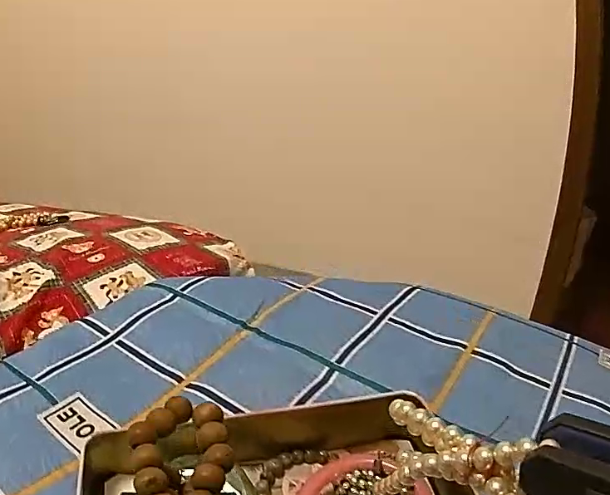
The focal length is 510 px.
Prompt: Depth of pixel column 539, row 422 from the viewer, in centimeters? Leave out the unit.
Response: 33.3

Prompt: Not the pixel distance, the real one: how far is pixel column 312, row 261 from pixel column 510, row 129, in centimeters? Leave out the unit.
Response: 71.5

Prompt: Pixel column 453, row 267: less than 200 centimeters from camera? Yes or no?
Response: Yes

